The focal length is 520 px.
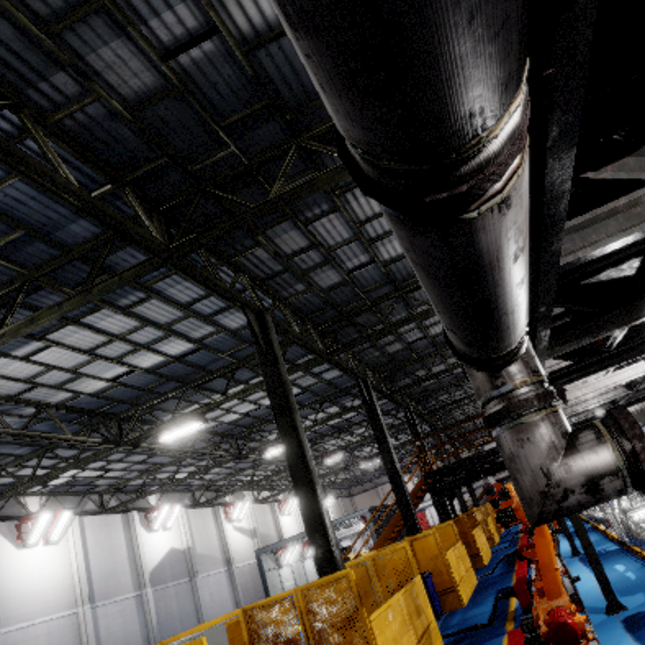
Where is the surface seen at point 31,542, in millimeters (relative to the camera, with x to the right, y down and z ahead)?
(-11465, 8942, 22344)

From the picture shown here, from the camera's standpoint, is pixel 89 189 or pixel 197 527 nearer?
pixel 89 189

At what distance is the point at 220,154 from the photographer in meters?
9.23

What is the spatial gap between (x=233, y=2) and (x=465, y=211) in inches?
272

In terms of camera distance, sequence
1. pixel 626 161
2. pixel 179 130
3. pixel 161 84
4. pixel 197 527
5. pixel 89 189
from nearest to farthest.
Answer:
pixel 626 161, pixel 161 84, pixel 179 130, pixel 89 189, pixel 197 527

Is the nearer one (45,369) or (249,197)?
(249,197)

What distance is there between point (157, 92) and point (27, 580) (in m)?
21.3

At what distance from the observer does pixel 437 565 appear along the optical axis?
14.8 metres

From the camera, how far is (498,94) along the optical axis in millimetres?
1106

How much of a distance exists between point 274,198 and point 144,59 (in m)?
2.63

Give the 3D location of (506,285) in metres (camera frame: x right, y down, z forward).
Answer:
(0.76, -0.15, 2.07)

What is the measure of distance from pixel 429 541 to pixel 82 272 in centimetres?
1157

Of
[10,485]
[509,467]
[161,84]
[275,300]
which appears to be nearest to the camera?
[509,467]

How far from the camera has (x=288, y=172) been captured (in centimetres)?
1016

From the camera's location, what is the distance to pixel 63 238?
10176mm

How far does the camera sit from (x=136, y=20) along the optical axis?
702 cm

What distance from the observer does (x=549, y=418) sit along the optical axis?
10.4ft

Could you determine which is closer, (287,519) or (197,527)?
(197,527)

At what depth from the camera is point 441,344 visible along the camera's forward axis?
2228 cm

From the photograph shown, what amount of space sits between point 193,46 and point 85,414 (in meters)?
13.2

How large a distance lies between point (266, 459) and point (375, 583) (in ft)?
52.9

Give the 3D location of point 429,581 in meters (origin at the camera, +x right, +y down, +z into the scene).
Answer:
(3.11, 7.37, 14.23)

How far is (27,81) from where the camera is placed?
740cm
